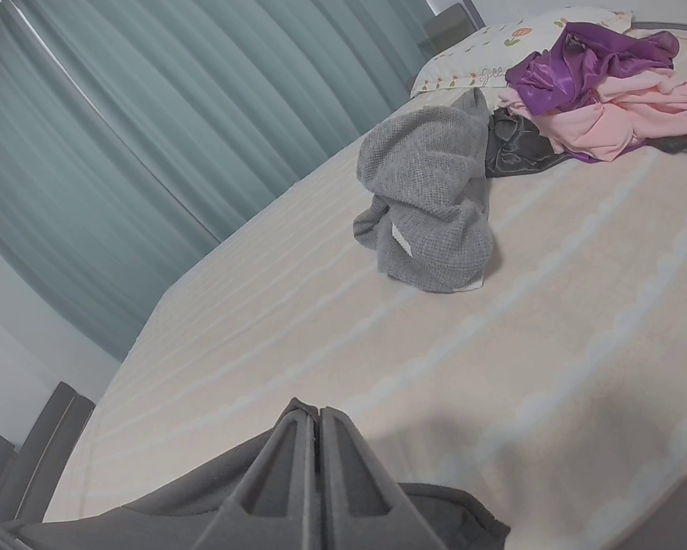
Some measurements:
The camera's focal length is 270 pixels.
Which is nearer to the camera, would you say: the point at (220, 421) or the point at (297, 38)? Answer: The point at (220, 421) is in front.
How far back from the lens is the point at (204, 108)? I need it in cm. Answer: It's roughly 109.4cm from the lens.
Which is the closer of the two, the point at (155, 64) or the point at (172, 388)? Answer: The point at (172, 388).
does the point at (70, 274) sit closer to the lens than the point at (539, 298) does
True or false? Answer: False.
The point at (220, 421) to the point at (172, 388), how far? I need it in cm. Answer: About 21.0cm apart.
